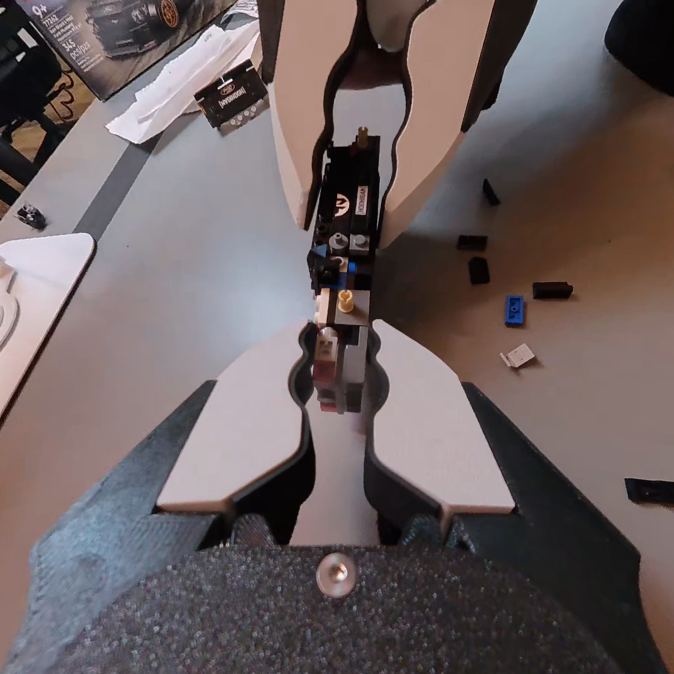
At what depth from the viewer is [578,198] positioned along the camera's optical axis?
0.628 ft

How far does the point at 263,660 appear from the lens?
0.040 m

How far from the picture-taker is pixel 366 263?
0.138 m

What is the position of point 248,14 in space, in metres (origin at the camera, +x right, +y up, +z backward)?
(-0.112, 0.412, -0.438)

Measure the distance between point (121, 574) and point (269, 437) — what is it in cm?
3.3

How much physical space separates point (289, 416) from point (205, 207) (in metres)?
0.276

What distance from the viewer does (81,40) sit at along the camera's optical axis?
1.385 feet

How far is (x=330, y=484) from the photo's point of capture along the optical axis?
0.163m

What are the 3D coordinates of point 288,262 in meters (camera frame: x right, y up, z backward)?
(-0.034, 0.053, -0.239)

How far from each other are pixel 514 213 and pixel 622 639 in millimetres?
207

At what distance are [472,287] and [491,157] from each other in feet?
0.341

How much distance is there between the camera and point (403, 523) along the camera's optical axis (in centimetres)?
7.0

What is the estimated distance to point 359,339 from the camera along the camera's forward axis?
0.126m

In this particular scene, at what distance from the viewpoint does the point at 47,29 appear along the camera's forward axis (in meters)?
0.400

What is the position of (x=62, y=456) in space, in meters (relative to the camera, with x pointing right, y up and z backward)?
(-0.183, -0.080, -0.222)

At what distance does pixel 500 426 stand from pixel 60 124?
2.722 metres

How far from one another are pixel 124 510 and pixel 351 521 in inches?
4.63

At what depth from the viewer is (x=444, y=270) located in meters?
0.198
